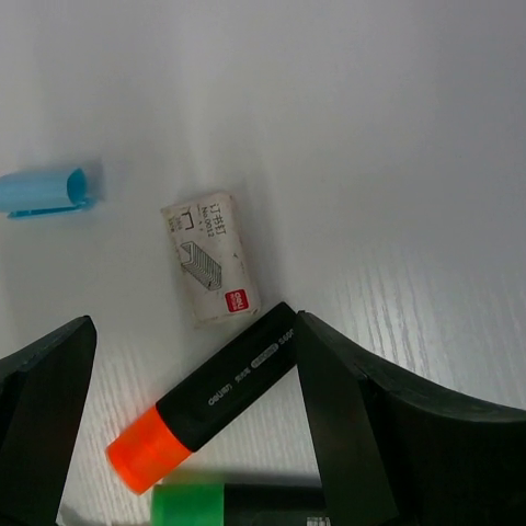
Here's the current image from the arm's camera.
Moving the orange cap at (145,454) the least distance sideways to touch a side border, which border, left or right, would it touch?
left
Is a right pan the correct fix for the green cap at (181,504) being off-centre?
no
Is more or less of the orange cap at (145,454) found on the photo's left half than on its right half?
more
